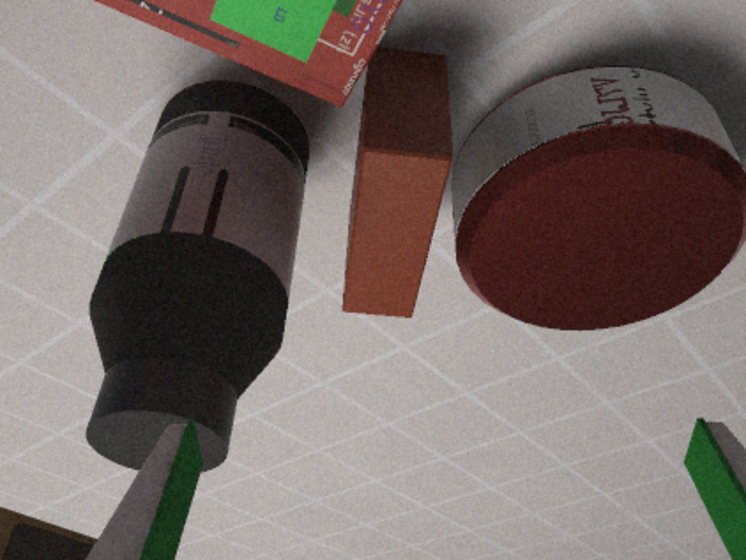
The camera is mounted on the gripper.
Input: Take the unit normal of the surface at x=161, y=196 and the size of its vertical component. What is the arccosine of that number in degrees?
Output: 90°
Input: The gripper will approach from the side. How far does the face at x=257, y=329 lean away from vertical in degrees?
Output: 27°
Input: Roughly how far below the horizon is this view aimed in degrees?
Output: 40°
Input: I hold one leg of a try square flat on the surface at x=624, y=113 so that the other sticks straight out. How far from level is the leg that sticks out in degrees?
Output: 0°
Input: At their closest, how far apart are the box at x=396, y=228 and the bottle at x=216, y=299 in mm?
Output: 15 mm
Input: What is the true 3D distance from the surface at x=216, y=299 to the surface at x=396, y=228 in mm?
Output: 51 mm
